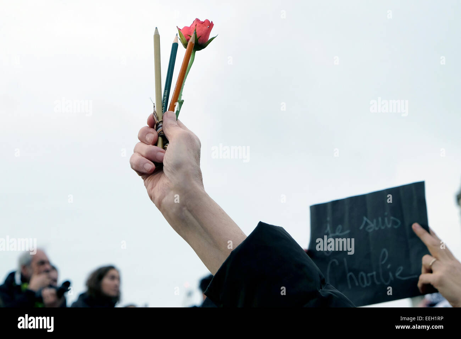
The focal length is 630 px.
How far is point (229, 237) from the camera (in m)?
0.714
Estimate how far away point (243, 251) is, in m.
0.673
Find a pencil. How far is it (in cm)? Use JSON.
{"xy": [158, 81], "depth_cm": 86.1}
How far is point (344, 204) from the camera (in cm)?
181.1
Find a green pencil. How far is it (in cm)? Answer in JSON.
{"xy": [169, 74], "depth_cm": 87.4}
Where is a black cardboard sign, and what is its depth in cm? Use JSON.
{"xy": [371, 243], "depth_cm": 170.9}
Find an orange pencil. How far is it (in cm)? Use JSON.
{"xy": [182, 73], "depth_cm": 85.9}
